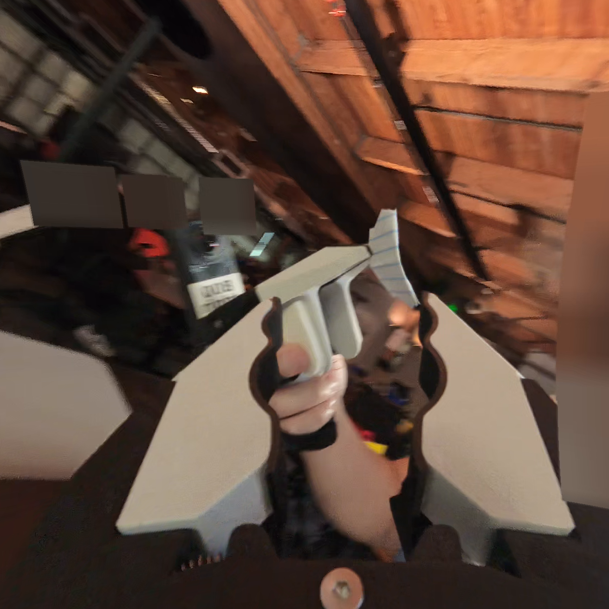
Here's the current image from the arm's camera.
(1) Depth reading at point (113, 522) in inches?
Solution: roughly 2.5 inches
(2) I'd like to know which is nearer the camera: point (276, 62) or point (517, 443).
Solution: point (517, 443)
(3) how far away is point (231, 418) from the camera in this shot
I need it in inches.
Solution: roughly 3.3 inches
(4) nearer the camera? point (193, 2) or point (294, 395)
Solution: point (294, 395)
